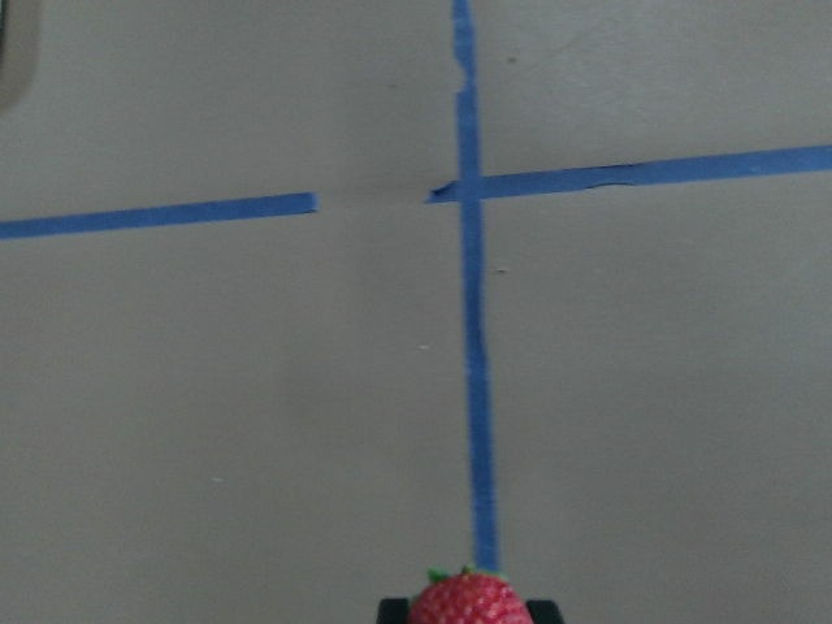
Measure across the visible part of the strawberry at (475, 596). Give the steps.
True size ~ 2.3 cm
Endpoints: (419, 596), (518, 596)
Size in the image = 518 - 419 = 99 px
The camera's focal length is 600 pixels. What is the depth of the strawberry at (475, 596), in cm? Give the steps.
Depth = focal length * true size / size in the image = 600 * 2.3 / 99 = 13.9 cm
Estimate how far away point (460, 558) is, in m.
0.244
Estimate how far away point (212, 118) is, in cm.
29.8
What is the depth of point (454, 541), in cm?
24.6
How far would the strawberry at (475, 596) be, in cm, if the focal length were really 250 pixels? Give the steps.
Depth = focal length * true size / size in the image = 250 * 2.3 / 99 = 5.8 cm
